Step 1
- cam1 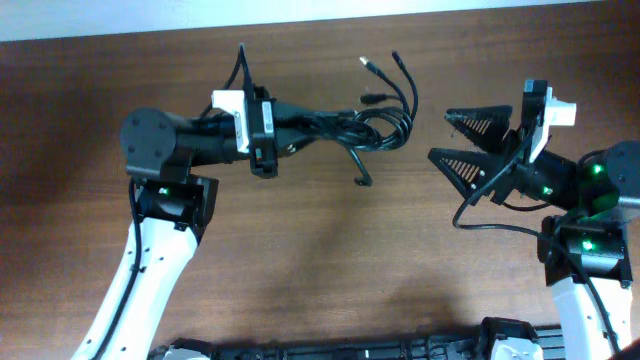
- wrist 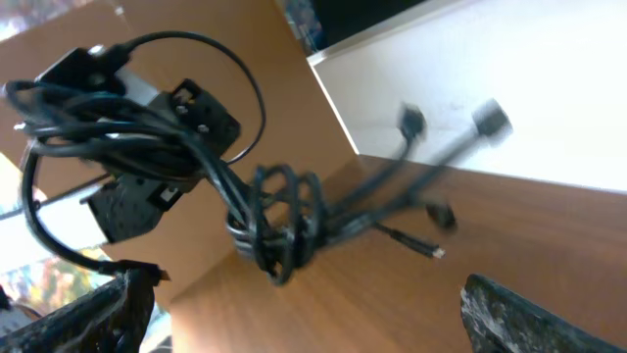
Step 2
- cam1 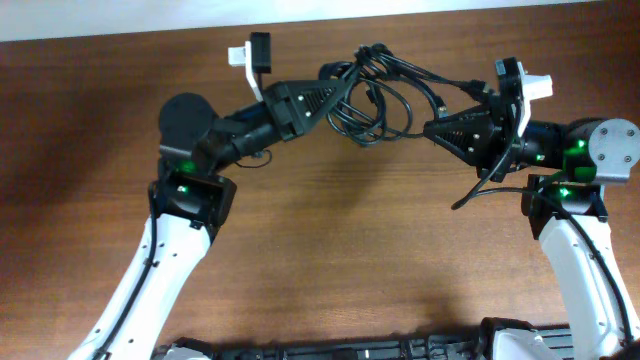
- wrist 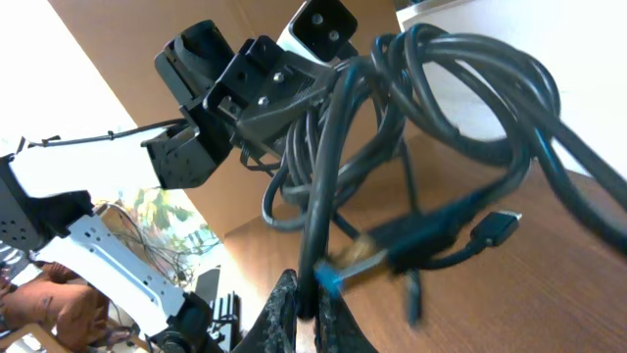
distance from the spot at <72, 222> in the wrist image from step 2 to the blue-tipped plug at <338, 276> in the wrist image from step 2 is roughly 18.9 inches
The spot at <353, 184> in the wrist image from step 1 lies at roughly 40.1 inches from the camera.
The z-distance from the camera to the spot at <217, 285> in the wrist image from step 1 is 36.0 inches.
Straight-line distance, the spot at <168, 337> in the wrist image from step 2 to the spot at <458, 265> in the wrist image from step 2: 19.0 inches.
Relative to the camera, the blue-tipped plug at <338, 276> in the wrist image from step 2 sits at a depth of 3.4 inches.
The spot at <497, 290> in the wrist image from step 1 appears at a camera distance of 3.1 inches.
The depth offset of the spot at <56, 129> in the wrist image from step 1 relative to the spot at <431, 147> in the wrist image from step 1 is -26.9 inches.
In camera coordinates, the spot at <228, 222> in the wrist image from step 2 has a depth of 42.9 inches.
